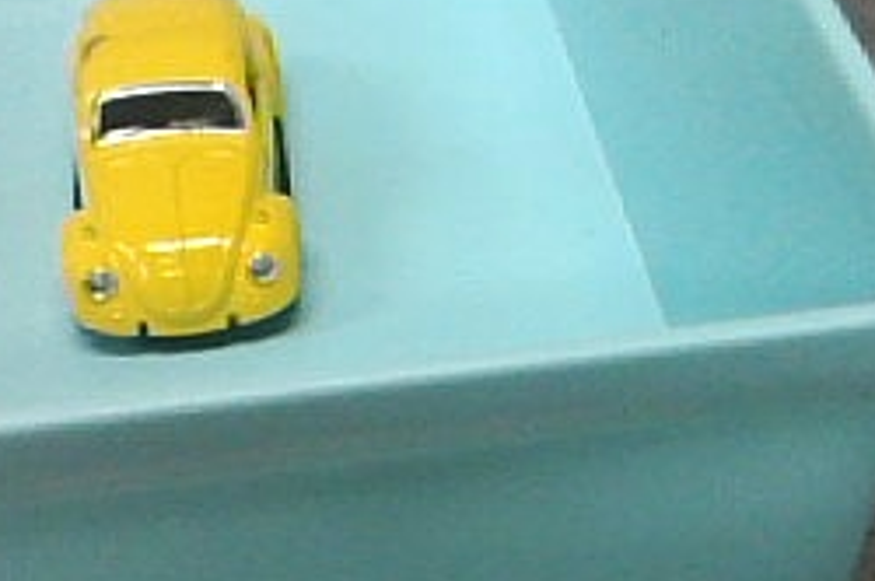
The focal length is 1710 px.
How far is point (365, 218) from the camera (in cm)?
37.9
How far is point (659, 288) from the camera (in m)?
0.357
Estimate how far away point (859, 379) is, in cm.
21.4
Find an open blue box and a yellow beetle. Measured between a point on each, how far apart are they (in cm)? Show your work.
Open blue box: pixel (152, 558), depth ~ 21.3 cm
Yellow beetle: pixel (176, 155), depth ~ 34.0 cm
Difference across the image ~ 7.1 cm
Depth difference = 34.0 - 21.3 = 12.7 cm
Distance = sqrt(difference across the image**2 + depth difference**2) = sqrt(7.1**2 + 12.7**2) = 14.5 cm
